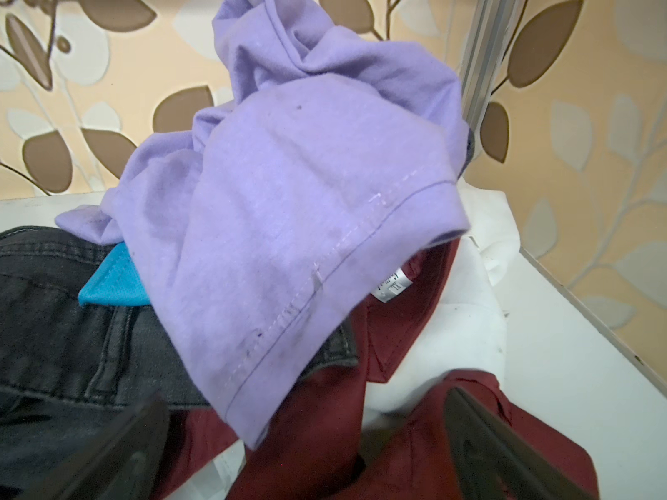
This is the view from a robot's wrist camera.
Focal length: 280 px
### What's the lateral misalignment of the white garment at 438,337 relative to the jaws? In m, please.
right 0.080m

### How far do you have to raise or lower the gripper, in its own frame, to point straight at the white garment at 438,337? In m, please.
down 0.031m

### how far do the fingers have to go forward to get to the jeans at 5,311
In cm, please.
about 4.7cm

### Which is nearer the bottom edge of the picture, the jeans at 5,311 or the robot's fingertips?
the robot's fingertips

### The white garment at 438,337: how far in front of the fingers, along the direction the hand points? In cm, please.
about 6.0cm

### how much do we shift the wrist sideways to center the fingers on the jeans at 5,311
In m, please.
left 0.143m

